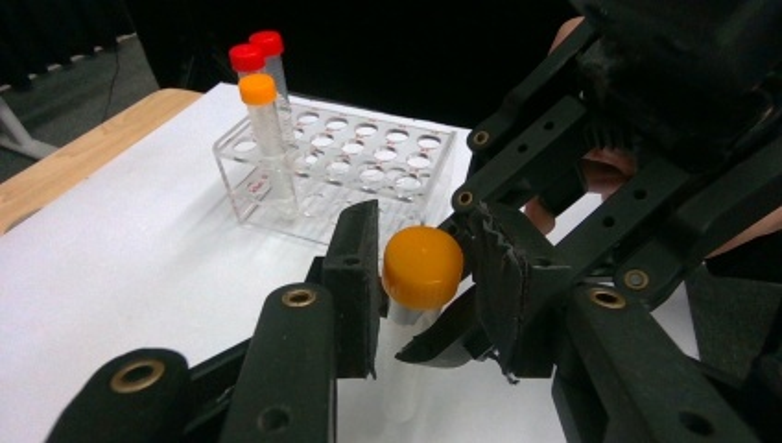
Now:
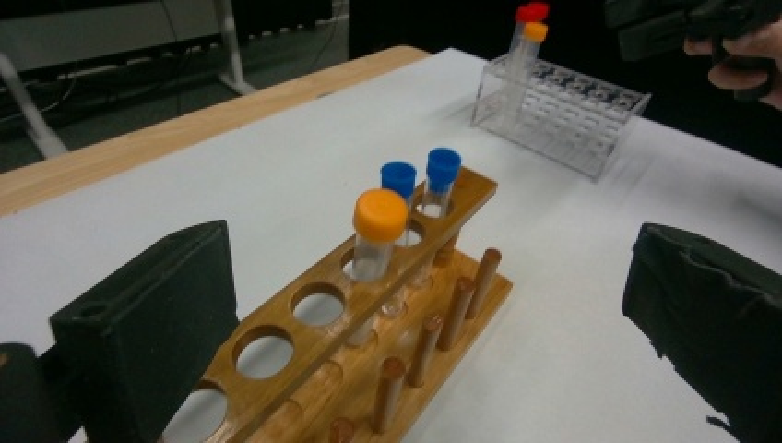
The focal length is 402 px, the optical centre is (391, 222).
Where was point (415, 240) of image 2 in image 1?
out of view
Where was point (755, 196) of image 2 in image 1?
hidden
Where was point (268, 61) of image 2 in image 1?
[65, 104]
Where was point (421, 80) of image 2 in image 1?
[172, 153]
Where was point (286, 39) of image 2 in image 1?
[85, 68]
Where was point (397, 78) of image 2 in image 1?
[135, 161]
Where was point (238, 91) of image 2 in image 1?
[30, 154]
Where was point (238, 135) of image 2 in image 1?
out of view
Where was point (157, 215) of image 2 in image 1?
out of view
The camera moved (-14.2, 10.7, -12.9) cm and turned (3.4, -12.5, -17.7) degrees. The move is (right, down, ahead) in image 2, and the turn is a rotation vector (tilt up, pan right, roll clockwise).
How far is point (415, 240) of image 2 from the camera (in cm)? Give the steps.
In image 1: out of view, so can't triangulate
Estimated depth ≈ 21.5 cm
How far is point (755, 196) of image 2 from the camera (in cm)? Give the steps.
In image 1: hidden, so can't triangulate
Estimated depth ≈ 41.2 cm
